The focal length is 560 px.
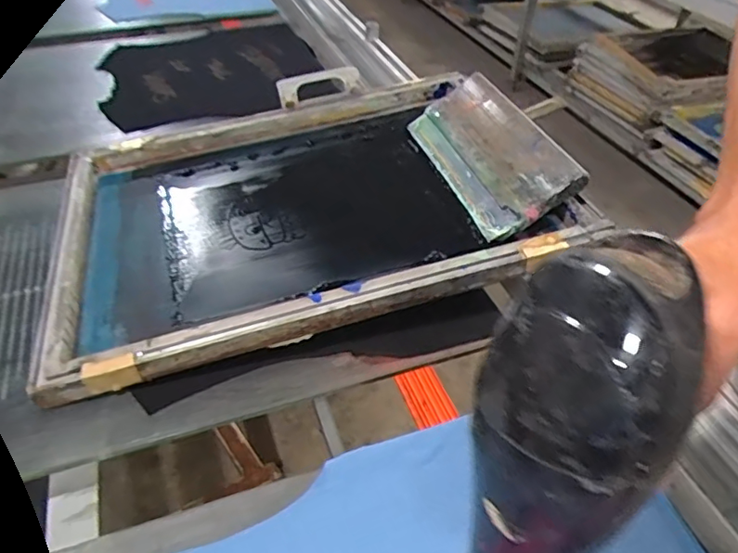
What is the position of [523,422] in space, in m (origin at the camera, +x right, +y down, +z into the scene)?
(0.059, 0.056, 0.217)

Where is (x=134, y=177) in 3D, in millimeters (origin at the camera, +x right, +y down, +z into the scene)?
(-290, -122, 696)

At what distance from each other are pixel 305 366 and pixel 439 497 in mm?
167

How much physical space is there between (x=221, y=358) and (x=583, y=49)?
199.7 centimetres

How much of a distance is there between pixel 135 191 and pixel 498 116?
43.7 cm

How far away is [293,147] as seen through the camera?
2.396 ft

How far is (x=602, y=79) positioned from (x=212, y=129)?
1729 mm

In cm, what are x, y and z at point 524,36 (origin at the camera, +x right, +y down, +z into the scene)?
(64.3, -99.6, 234.0)

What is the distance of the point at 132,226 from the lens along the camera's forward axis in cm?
62.3

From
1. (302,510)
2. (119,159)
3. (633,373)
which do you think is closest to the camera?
(633,373)

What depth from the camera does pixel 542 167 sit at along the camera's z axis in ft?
1.880

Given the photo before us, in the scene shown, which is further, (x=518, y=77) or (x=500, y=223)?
(x=518, y=77)

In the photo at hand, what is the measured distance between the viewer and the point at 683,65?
2131 mm

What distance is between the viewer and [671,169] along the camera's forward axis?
1.863m

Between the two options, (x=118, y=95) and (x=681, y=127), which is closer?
(x=118, y=95)

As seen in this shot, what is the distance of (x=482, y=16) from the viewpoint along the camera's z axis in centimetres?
263.3

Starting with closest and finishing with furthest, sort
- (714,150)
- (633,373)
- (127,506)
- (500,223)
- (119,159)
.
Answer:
(633,373) → (500,223) → (119,159) → (127,506) → (714,150)

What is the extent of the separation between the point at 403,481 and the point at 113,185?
19.50 inches

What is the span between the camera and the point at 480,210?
59.6cm

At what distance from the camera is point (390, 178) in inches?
26.23

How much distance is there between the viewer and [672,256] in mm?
226

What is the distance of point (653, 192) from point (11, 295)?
181.5 centimetres

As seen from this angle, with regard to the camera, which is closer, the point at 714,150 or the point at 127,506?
the point at 127,506
